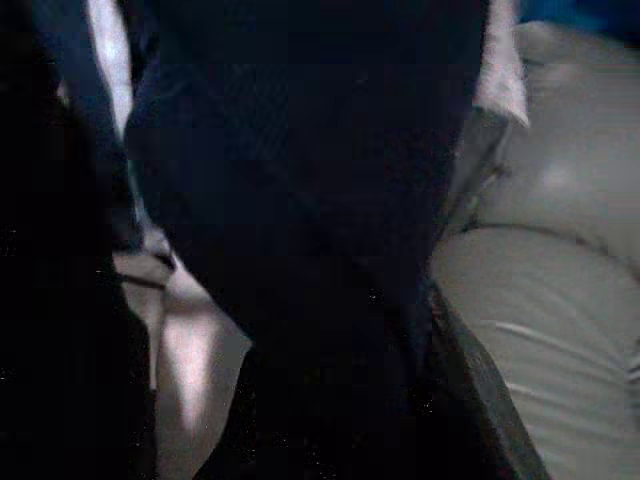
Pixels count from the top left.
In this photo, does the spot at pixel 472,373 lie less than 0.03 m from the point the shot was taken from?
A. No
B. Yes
A.
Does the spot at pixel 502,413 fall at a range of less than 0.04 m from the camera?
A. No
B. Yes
A.
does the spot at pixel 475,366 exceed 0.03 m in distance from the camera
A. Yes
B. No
A.
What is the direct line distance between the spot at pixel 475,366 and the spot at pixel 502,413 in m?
0.011 m
